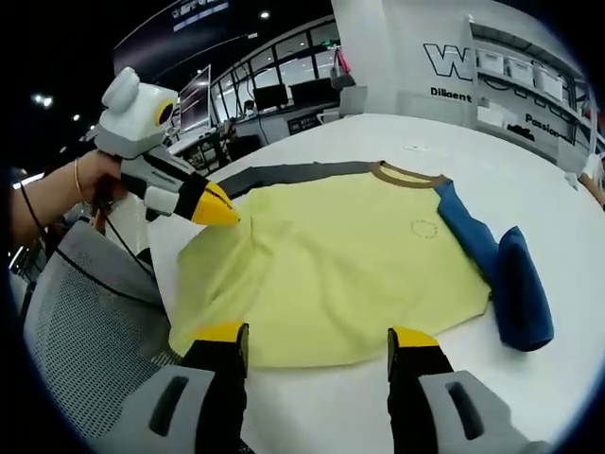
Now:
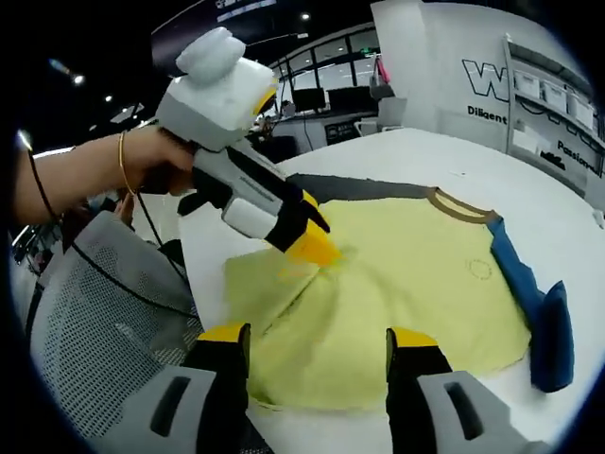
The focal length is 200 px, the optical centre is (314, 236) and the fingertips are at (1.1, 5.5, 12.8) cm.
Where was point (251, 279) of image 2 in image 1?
[199, 262]
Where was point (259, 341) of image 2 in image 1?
[204, 310]
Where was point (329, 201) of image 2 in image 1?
[272, 185]
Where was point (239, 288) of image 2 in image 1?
[189, 271]
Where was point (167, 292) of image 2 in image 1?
[137, 286]
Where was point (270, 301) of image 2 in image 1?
[214, 277]
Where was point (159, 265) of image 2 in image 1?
[127, 263]
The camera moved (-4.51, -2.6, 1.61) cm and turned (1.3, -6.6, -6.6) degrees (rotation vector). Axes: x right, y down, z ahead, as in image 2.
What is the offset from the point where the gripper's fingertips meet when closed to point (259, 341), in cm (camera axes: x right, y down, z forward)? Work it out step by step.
In image 1: (204, 310)
Lens distortion: too large to triangulate
Estimated depth: about 16.1 cm
Right of the camera: about -5.0 cm
Down from the camera: about 9.7 cm
From the fingertips = (right, down, depth) - fingertips = (-5.0, 9.7, 16.1) - (1.1, 5.5, 12.8) = (-6.1, 4.2, 3.3) cm
Between the fingers? no
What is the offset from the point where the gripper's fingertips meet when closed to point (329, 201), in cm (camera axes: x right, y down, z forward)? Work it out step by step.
In image 1: (272, 185)
Lens distortion: small
With the camera's turn undone = (272, 185) rotated by (-1.3, 6.6, 6.6) degrees = (301, 187)
Shift in x = 301 - 329 = -28 px
Pixels from centre = 301 - 314 = -13 px
Depth = (focal length * move right - pixels from centre * move ahead) / shift = (200 * (-4.51) - (-13) * 1.61) / (-28) = (-902 - (-20.93)) / (-28) = -881.07 / (-28) = 31.5 cm
Right of the camera = (x - centre x) * depth / focal length = (329 - 314) * 31.5 / 200 = 2.4 cm
Down from the camera = (y - centre y) * depth / focal length = (201 - 236) * 31.5 / 200 = -5.5 cm
From the fingertips = (right, down, depth) - fingertips = (2.4, -5.5, 31.5) - (1.1, 5.5, 12.8) = (1.3, -11.0, 18.7) cm
Between the fingers? no
